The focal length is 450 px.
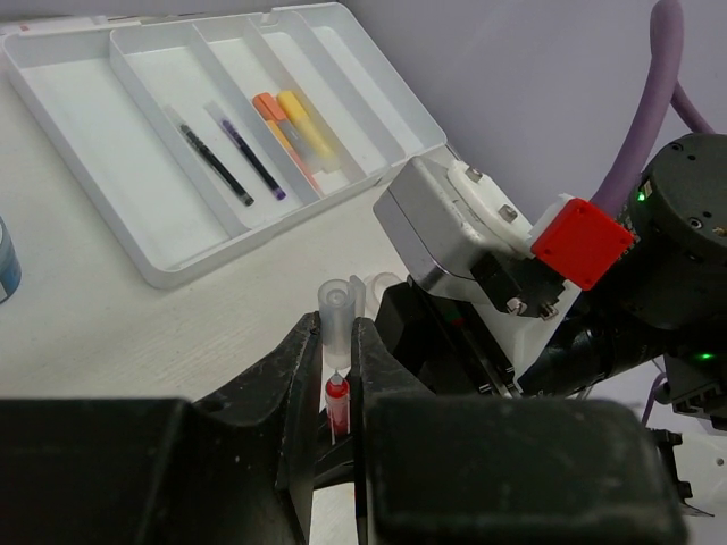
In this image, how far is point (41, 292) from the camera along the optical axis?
1.198 ft

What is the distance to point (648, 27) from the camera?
528 mm

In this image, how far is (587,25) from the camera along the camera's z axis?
0.563 m

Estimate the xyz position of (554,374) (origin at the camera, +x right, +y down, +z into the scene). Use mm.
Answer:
(86, 42, 191)

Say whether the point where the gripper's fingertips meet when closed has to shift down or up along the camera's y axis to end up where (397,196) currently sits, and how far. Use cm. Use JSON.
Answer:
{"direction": "up", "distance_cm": 4.2}

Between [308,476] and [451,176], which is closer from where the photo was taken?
[308,476]

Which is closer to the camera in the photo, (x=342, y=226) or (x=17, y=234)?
(x=17, y=234)

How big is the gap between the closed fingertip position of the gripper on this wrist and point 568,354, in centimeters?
10.8

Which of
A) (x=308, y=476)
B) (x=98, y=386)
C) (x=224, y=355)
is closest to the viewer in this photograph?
(x=308, y=476)

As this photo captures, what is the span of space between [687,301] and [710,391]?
6.7 cm

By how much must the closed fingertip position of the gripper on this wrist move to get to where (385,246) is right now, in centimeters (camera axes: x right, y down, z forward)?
(4.4, -5.4, 40.9)

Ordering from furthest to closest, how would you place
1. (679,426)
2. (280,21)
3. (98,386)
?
(679,426) > (280,21) > (98,386)

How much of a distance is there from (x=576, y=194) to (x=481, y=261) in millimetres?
631

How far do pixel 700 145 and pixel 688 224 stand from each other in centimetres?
3.8

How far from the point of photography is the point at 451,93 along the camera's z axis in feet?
2.366

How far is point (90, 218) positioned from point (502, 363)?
0.395 metres

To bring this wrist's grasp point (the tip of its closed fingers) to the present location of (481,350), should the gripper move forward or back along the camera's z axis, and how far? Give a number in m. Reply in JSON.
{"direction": "forward", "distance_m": 0.019}

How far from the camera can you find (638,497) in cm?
3.0

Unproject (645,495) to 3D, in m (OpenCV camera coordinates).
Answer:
(0.020, 0.015, 0.030)

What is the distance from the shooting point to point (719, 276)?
5.80 inches

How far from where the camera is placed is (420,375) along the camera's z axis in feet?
0.627

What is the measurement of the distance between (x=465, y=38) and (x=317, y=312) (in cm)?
66.7

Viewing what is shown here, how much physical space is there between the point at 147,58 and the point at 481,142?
0.497m

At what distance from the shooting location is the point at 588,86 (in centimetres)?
59.4

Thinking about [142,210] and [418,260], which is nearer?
[418,260]

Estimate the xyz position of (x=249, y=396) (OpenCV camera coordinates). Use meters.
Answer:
(-0.019, 0.022, 0.081)

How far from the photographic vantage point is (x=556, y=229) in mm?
113
